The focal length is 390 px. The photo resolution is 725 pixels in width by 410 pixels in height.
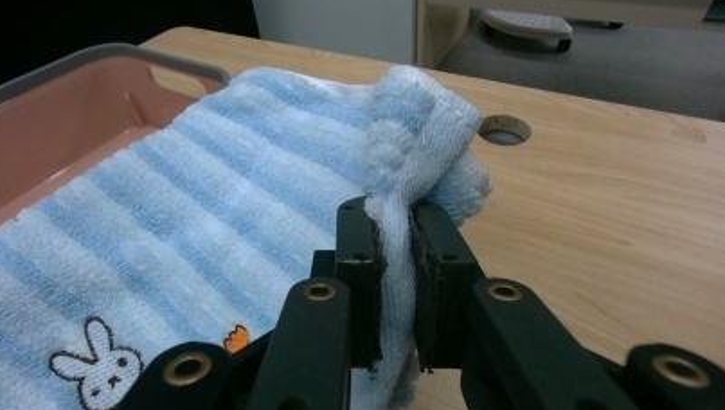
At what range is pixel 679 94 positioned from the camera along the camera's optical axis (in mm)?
1375

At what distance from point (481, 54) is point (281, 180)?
175.0cm

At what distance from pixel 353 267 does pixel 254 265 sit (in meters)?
0.046

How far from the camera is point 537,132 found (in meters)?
0.363

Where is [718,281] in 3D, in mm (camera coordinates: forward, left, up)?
(245, -220, -47)

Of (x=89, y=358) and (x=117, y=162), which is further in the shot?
(x=117, y=162)

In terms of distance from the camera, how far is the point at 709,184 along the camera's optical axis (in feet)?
0.990

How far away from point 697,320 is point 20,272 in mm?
316

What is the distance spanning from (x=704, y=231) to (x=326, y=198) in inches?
11.32

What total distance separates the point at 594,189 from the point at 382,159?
27.3 cm

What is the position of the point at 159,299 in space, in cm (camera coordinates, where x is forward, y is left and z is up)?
(10.6, 5.6, -2.6)

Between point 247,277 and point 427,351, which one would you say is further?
point 247,277

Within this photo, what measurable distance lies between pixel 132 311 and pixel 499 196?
26.8cm

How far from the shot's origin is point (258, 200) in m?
0.131

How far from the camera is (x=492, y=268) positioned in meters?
0.262

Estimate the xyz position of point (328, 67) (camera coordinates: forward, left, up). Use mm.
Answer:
(485, 43, 171)

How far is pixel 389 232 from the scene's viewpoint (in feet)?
0.295

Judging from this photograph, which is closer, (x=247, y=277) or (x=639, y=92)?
(x=247, y=277)

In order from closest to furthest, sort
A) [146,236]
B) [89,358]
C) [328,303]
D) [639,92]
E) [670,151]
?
[328,303] < [89,358] < [146,236] < [670,151] < [639,92]

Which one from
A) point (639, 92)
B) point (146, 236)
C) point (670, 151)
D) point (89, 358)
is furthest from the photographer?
point (639, 92)

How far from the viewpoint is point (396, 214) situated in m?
0.092

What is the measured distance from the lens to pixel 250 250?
0.116 m

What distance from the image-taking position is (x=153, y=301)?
4.16 inches
